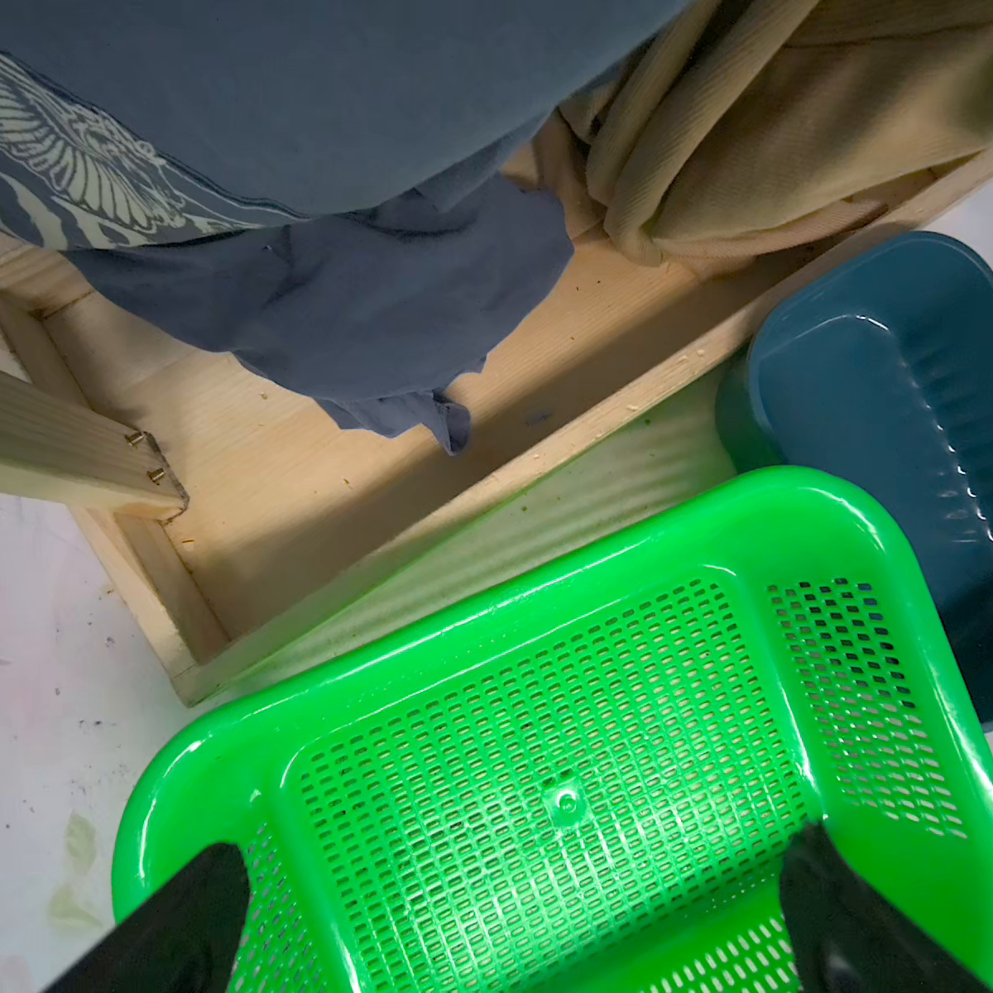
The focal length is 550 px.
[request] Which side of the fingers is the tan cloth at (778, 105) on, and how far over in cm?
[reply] Right: 11.2 centimetres
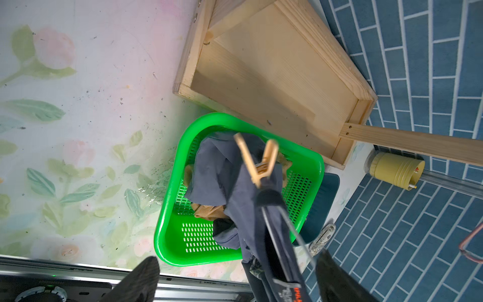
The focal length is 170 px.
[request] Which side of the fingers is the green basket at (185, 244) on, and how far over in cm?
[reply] Left: 10.0 centimetres
